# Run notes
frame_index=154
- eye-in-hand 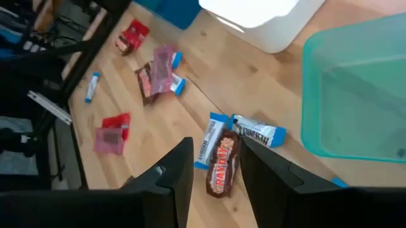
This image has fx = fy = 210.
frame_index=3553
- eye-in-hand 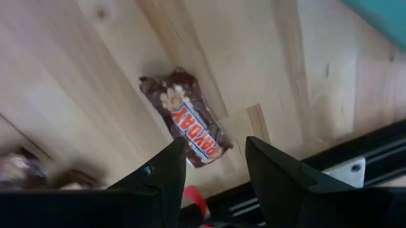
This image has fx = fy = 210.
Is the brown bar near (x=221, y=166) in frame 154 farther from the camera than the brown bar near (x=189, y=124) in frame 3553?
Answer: yes
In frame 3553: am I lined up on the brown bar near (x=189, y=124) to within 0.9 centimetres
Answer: no
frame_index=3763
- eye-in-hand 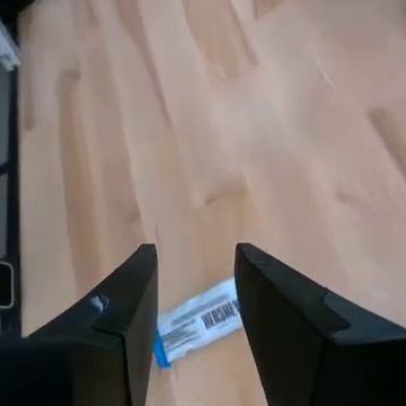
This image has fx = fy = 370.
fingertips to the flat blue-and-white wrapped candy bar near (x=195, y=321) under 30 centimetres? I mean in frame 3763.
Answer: yes
